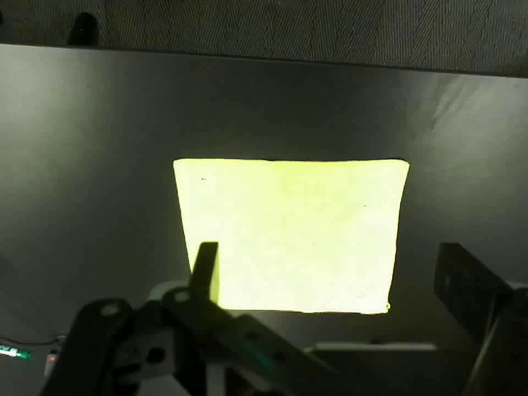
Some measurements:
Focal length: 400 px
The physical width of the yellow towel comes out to 36.0 centimetres.
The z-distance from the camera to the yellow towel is 67.1 centimetres.
